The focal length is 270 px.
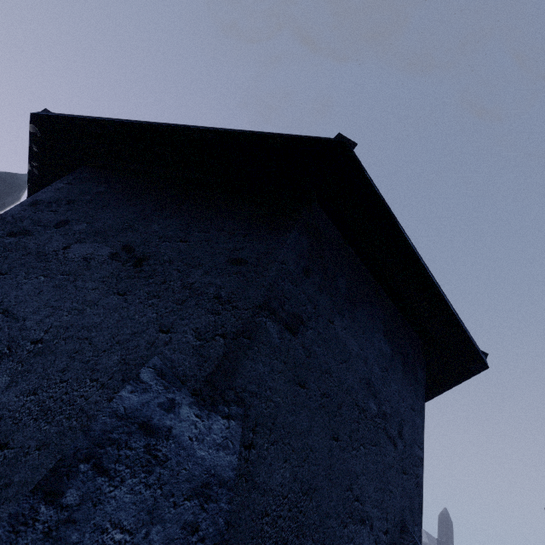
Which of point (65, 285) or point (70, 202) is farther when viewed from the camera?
point (70, 202)

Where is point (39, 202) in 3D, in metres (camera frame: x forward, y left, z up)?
(3.28, 2.80, 0.84)

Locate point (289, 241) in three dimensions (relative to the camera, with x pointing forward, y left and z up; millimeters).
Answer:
(2525, -154, 288)

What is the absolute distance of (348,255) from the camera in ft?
10.6

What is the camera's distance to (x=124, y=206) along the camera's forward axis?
3090 millimetres

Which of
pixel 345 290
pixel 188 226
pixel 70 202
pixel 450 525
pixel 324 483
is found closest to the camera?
pixel 324 483

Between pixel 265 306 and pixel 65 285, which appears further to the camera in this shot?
pixel 65 285

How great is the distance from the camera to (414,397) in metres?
3.44

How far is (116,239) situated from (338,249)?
233cm

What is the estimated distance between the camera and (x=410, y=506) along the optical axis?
2.76 meters

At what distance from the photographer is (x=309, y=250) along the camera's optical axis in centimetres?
271

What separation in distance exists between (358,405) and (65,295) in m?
2.75

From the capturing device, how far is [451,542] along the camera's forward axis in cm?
3316

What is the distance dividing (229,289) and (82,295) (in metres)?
1.21

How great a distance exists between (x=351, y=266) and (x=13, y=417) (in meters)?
3.07

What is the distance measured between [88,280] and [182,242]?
33.3 inches

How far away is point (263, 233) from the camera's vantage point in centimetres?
260

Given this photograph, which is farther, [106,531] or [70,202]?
[70,202]

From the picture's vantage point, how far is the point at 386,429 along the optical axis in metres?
2.82

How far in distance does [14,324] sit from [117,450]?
1.65 metres

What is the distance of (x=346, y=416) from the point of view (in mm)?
2436

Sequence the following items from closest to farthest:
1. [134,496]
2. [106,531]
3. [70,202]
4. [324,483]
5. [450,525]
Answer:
[106,531] → [134,496] → [324,483] → [70,202] → [450,525]

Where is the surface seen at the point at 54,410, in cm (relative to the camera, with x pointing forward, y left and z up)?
(161, 129, -82)
